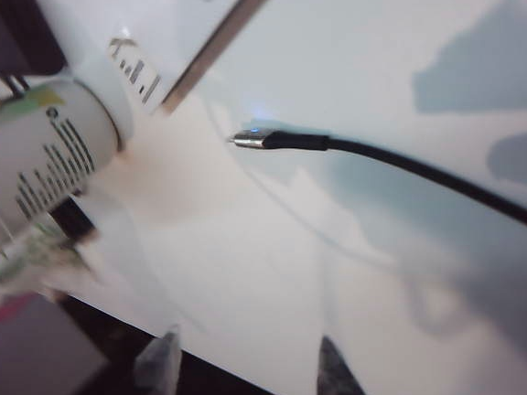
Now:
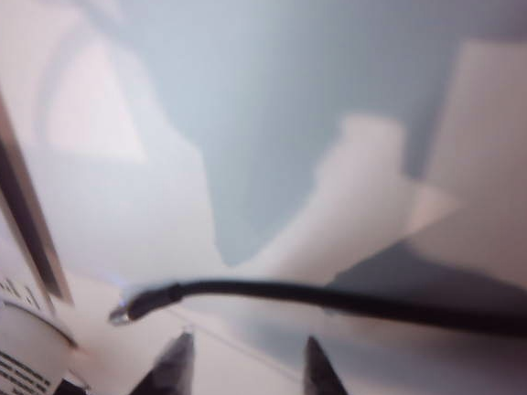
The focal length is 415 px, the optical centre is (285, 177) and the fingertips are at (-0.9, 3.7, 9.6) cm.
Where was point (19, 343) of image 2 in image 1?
[85, 122]
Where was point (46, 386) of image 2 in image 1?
[91, 169]
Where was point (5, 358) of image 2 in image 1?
[70, 129]
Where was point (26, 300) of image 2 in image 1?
[137, 88]
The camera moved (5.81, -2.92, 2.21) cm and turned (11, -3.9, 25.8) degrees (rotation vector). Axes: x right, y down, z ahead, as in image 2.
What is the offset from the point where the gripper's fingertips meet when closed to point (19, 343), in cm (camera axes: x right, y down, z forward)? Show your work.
Same point in image 1: (85, 122)
Lens distortion: small
Without the rotation = (85, 122) rotated by (-11, 3.9, -25.8) degrees = (129, 285)
Parallax in x = 129 - 19 = 110 px
Pixels from centre = 129 - 285 = -156 px
Depth = (focal length * move right - pixels from centre * move ahead) / parallax = (415 * 5.81 - (-156) * 2.21) / 110 = (2411.15 - (-344.76)) / 110 = 2755.91 / 110 = 25.1 cm
Right of the camera = (x - centre x) * depth / focal length = (19 - 285) * 25.1 / 415 = -16.1 cm
Down from the camera = (y - centre y) * depth / focal length = (343 - 177) * 25.1 / 415 = 10.0 cm
Offset = (right, down, depth) - fingertips = (-16.1, 10.0, 25.1) - (-0.9, 3.7, 9.6) = (-15.2, 6.3, 15.5) cm
Between the fingers? no
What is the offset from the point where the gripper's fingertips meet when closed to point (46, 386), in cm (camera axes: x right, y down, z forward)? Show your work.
Same point in image 1: (91, 169)
Lens distortion: small
Without the rotation = (91, 169) rotated by (-11, 3.9, -25.8) degrees = (151, 326)
Parallax in x = 151 - 46 = 105 px
Pixels from centre = 151 - 285 = -134 px
Depth = (focal length * move right - pixels from centre * move ahead) / parallax = (415 * 5.81 - (-134) * 2.21) / 105 = (2411.15 - (-296.14)) / 105 = 2707.29 / 105 = 25.8 cm
Right of the camera = (x - centre x) * depth / focal length = (46 - 285) * 25.8 / 415 = -14.9 cm
Down from the camera = (y - centre y) * depth / focal length = (386 - 177) * 25.8 / 415 = 13.0 cm
Offset = (right, down, depth) - fingertips = (-14.9, 13.0, 25.8) - (-0.9, 3.7, 9.6) = (-14.0, 9.3, 16.2) cm
Between the fingers? no
